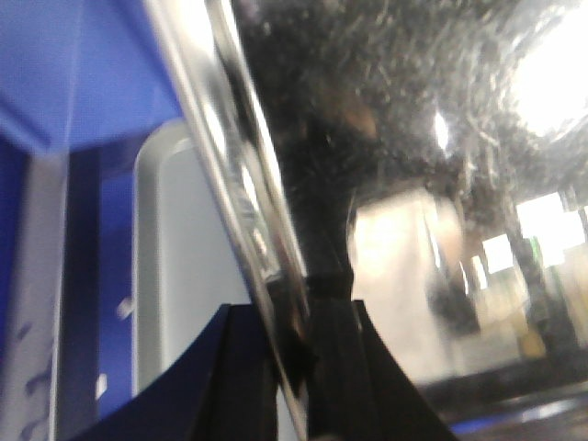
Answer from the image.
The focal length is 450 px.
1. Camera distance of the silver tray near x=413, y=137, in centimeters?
From where the picture was taken, the silver tray near x=413, y=137 is about 15 cm away.
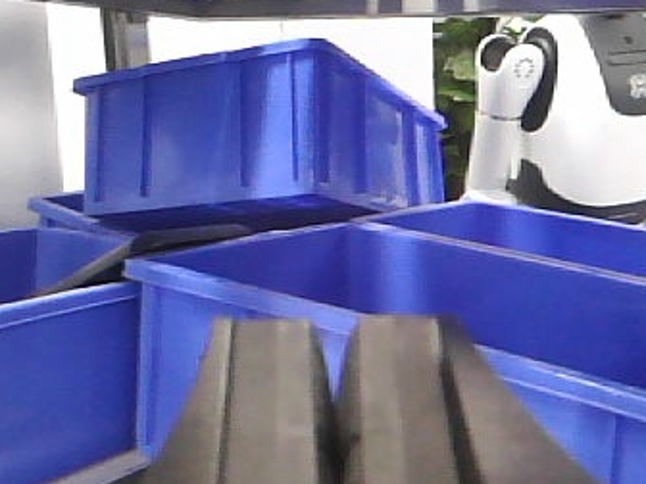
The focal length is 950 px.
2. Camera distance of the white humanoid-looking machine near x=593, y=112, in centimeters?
From where the picture was taken, the white humanoid-looking machine near x=593, y=112 is about 180 cm away.
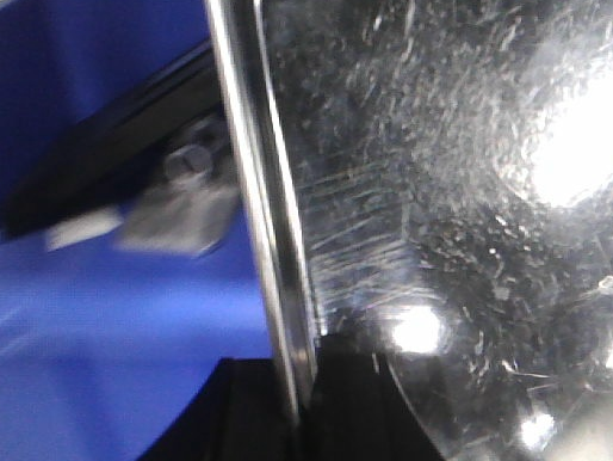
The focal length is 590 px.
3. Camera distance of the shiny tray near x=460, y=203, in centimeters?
From where the picture was taken, the shiny tray near x=460, y=203 is about 12 cm away.
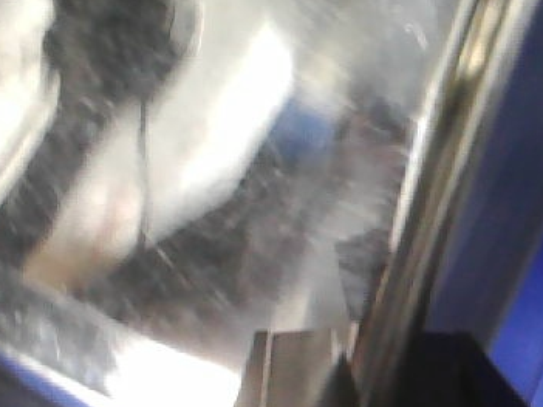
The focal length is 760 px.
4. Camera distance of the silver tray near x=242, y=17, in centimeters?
From where the picture was taken, the silver tray near x=242, y=17 is about 18 cm away.
